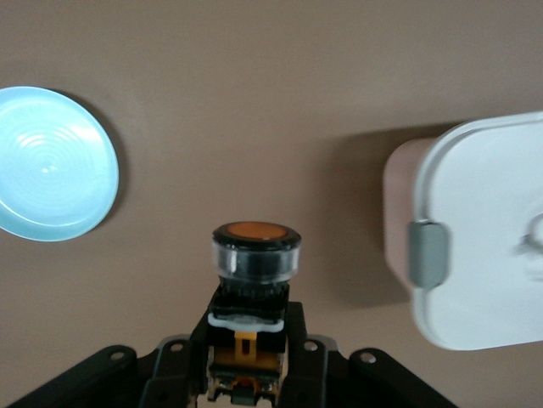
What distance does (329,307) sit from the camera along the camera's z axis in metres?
0.49

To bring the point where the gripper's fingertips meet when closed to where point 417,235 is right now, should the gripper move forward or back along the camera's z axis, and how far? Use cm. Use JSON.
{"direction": "forward", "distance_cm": 14.0}

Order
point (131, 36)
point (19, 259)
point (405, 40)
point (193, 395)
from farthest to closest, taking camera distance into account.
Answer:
point (19, 259) → point (405, 40) → point (131, 36) → point (193, 395)

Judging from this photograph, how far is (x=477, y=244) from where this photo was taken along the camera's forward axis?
309 millimetres

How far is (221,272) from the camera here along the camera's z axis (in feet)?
0.38

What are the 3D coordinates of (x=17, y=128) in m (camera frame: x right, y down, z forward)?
(-0.305, -0.094, 0.387)

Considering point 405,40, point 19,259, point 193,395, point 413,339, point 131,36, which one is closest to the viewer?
point 193,395

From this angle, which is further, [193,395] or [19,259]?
[19,259]

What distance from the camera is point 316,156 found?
432 millimetres

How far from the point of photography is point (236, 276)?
0.368ft

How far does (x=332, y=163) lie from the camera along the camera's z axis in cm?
43.5

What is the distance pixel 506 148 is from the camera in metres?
0.29

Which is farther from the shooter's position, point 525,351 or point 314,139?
point 525,351

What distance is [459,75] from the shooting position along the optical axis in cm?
42.0

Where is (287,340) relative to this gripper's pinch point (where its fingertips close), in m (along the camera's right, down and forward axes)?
(0.016, -0.009, -0.031)

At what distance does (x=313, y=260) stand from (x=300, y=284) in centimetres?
4.0

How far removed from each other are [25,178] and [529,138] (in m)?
0.55

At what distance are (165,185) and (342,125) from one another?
241 mm

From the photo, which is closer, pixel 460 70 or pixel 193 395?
pixel 193 395

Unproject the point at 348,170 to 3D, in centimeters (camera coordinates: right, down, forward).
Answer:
(9.9, -5.0, 44.0)

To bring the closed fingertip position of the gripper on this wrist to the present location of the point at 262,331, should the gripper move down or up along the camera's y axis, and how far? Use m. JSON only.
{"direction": "up", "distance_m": 0.020}

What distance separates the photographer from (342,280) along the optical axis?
0.48 meters

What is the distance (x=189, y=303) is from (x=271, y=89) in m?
0.31

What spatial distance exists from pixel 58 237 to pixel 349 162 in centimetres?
38.6

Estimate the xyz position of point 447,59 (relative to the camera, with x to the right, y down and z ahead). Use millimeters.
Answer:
(220, -187, 414)

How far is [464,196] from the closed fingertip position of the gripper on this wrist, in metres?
0.24

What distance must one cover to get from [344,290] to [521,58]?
0.39m
